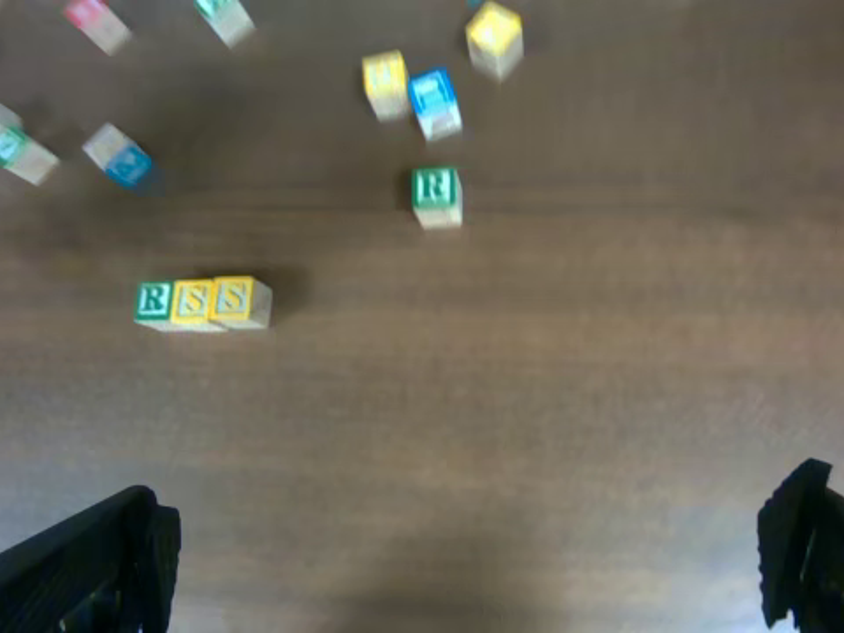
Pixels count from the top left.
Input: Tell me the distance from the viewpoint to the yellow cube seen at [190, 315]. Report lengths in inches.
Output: 15.8 in
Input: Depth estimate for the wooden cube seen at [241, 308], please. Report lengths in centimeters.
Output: 39.6 cm
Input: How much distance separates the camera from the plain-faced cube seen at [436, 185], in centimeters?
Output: 39.3 cm
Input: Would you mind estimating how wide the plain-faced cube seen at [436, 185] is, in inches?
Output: 1.3 in
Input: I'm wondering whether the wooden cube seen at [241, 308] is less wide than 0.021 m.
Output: no
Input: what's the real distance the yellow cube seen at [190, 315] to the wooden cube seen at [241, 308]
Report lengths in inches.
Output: 1.5 in
